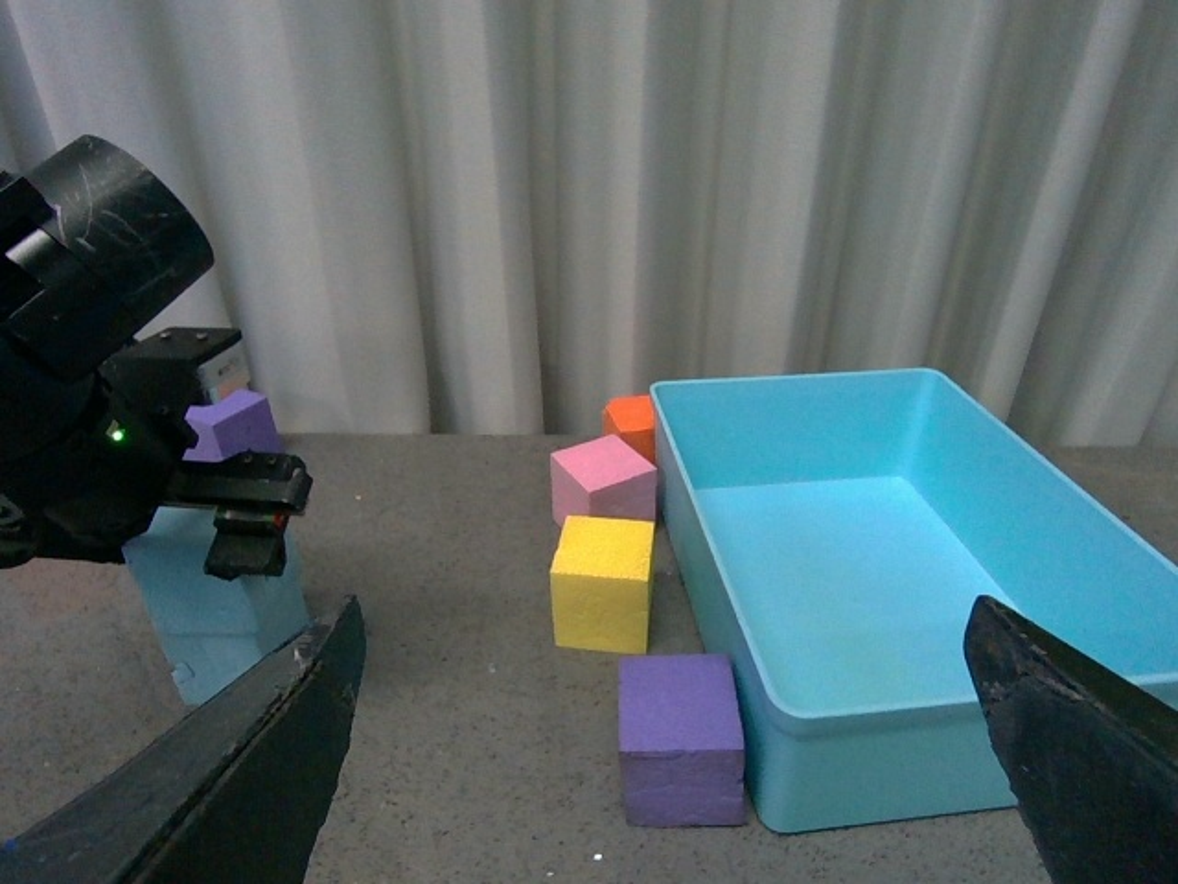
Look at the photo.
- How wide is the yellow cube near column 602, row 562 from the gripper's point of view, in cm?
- Maybe 5.9 cm.
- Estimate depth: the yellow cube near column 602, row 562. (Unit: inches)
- Around 17.4 in.
